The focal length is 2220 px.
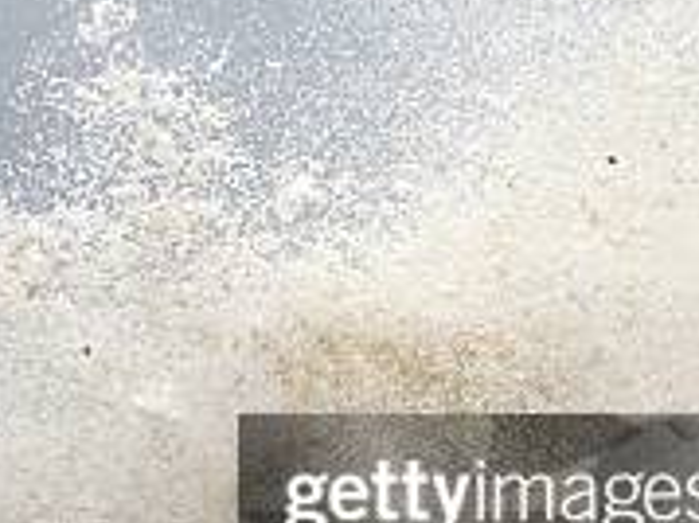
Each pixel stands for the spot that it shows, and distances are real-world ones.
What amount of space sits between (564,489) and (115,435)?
5.88ft

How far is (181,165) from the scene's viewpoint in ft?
29.3

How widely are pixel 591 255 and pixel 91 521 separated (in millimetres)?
2070

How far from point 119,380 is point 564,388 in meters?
1.73

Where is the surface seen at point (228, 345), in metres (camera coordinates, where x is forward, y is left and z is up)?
(8.60, 0.46, -0.32)

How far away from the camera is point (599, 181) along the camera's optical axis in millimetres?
8459

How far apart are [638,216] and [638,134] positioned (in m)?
0.36

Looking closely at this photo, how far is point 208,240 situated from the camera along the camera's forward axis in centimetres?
882

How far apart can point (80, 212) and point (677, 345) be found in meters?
2.49

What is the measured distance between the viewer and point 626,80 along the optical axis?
859 centimetres

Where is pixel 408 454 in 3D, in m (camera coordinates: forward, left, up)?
(7.97, -0.20, -0.69)

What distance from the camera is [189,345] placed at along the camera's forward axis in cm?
864

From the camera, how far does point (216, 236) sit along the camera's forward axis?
29.0ft

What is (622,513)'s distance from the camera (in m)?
7.49

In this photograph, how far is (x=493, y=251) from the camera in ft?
28.1

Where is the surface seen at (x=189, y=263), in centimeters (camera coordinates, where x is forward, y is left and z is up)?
(878, 63, -1)

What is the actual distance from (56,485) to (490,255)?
1.86 meters

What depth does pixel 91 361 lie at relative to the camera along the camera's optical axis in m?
8.69
